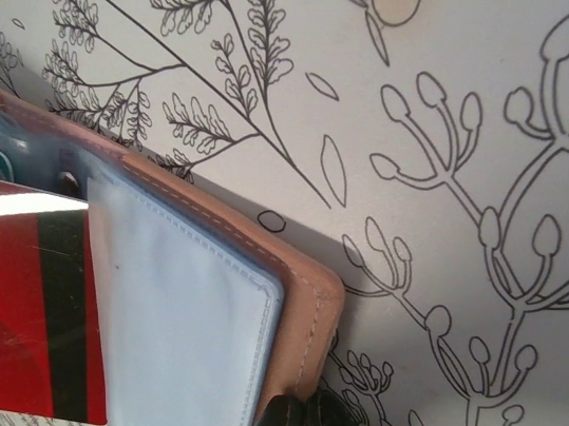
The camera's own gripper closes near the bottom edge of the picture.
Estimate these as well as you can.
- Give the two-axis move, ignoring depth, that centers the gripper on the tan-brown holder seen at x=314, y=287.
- right by 0 cm, up by 3 cm
